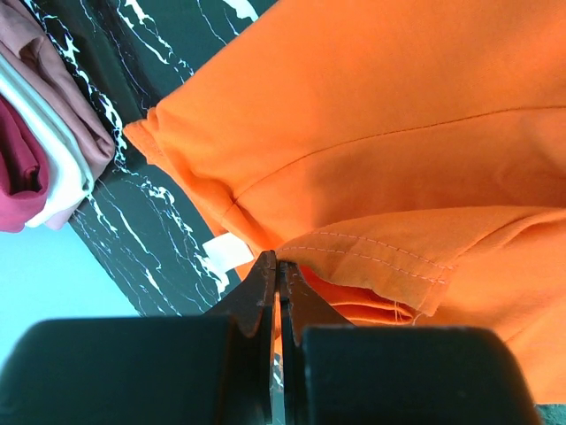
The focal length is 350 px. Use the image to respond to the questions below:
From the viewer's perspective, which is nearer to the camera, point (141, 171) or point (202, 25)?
point (202, 25)

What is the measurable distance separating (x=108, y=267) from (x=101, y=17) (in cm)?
32.1

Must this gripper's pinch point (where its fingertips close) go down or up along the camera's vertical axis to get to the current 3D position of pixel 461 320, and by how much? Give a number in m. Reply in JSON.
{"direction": "down", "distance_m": 0.030}

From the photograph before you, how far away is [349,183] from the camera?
16.5 centimetres

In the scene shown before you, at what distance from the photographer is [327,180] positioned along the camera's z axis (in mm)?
170

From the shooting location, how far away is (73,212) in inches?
15.66

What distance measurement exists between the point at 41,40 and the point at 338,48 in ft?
0.777

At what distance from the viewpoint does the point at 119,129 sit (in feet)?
0.870

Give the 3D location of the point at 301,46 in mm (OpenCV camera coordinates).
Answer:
(7, -71, 143)

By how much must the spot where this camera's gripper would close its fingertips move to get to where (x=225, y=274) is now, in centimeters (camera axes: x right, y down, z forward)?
(-4.7, 3.0, 13.9)

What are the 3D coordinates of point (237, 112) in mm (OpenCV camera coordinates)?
(-24, -53, 177)

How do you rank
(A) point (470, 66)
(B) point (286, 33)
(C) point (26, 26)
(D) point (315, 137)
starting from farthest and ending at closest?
(C) point (26, 26)
(D) point (315, 137)
(B) point (286, 33)
(A) point (470, 66)

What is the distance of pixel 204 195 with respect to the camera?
21.3cm

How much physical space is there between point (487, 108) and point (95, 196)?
13.85 inches

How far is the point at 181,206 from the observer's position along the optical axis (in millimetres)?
273

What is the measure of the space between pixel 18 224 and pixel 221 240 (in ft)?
0.770

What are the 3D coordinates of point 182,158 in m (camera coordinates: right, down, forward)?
(-0.061, -0.035, 0.208)

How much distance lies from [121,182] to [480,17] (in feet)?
0.950

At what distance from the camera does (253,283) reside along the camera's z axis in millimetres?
101

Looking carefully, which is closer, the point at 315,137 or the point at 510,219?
the point at 510,219

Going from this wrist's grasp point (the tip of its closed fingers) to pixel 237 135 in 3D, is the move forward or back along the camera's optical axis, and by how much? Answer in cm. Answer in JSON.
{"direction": "forward", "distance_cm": 3.6}

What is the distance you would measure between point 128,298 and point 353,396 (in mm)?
493

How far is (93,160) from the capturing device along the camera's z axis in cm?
26.8

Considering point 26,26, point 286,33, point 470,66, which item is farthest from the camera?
point 26,26

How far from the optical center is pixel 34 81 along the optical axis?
9.77 inches

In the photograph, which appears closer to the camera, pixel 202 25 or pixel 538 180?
pixel 538 180

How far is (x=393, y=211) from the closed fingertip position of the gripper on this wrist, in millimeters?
58
